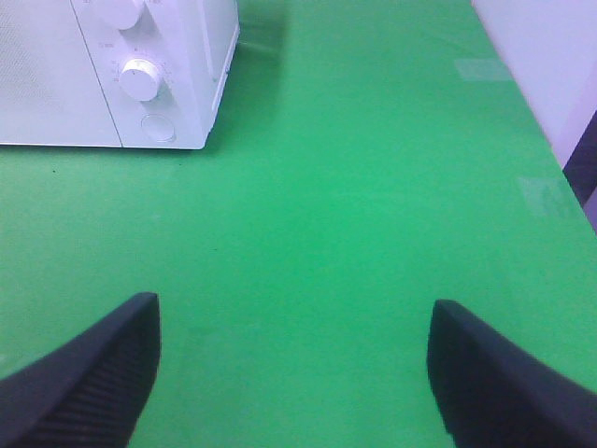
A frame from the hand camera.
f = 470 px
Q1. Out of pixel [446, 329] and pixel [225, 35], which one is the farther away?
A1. pixel [225, 35]

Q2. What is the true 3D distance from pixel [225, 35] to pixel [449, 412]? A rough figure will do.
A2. Roughly 23 in.

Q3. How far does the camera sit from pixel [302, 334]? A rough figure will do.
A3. I'd say 15 in.

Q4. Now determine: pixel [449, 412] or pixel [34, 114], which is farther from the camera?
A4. It would be pixel [34, 114].

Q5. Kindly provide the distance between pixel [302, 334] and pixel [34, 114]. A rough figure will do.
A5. roughly 14 in

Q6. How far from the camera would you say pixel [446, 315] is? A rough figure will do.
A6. Looks like 4 in.

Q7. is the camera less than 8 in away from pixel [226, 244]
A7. no

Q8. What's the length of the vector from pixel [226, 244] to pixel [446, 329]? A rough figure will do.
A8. ~13 in

